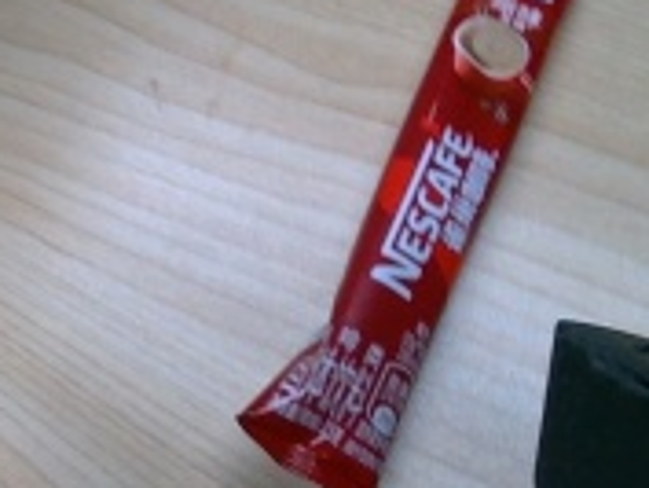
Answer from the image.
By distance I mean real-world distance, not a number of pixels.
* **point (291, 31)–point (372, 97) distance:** 28 millimeters
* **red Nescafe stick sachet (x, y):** (427, 218)
